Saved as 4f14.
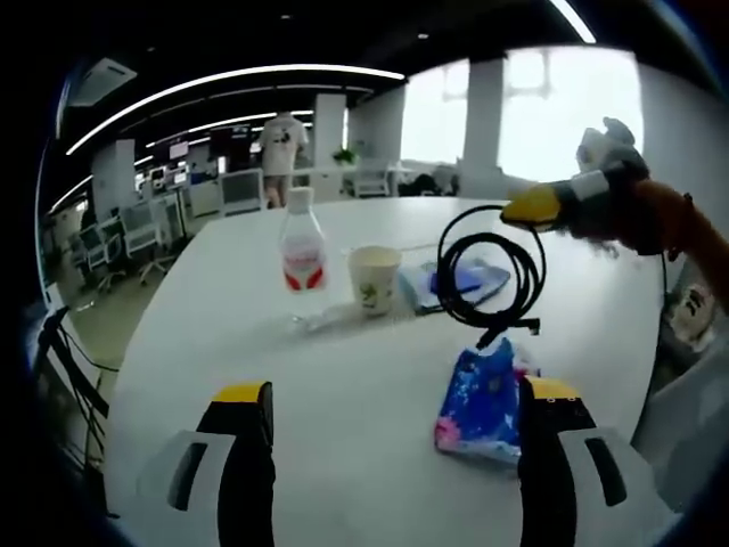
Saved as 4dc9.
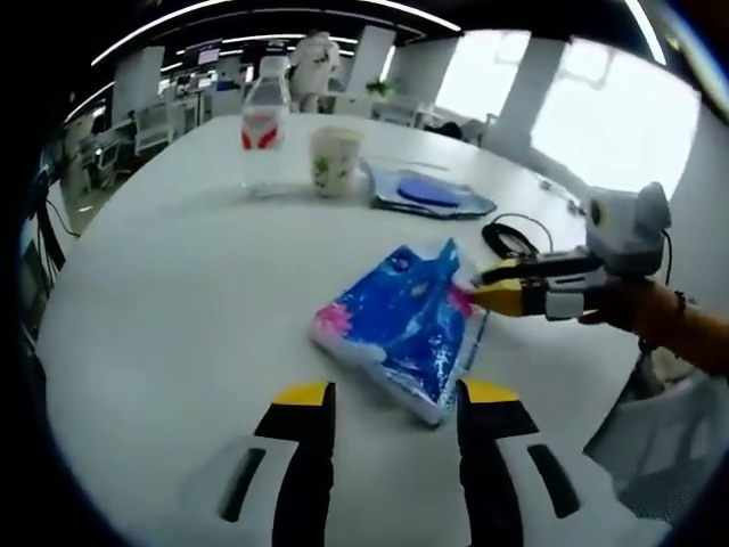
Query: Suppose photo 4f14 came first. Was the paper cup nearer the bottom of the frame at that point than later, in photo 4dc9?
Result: Yes.
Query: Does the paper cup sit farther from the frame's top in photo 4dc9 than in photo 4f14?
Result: No.
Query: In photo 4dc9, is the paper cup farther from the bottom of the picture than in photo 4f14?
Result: Yes.
